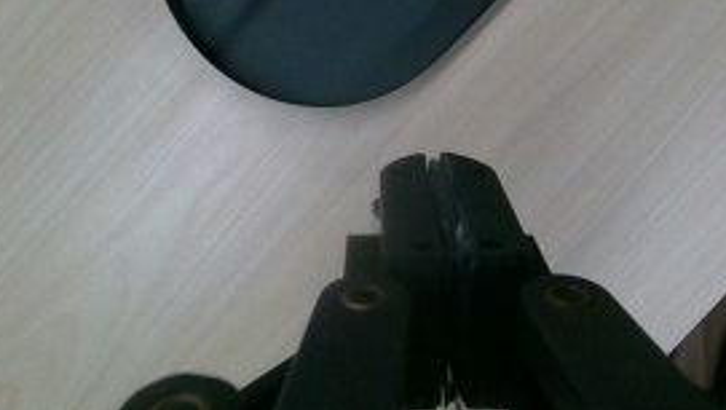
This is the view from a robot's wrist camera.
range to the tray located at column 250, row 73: 287 mm
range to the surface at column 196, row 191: 297 mm
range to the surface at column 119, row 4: 282 mm
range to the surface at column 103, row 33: 284 mm
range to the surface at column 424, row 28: 287 mm
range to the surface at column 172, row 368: 311 mm
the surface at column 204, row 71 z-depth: 288 mm
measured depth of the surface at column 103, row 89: 288 mm
